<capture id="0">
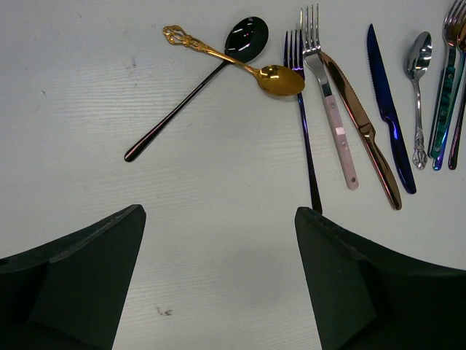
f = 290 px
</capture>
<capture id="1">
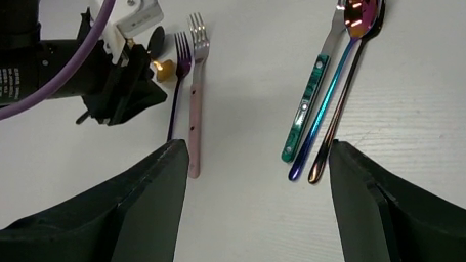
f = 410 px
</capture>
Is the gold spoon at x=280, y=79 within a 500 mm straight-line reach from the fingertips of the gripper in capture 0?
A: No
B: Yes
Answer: B
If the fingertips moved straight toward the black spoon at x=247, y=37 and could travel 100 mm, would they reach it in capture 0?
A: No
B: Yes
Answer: A
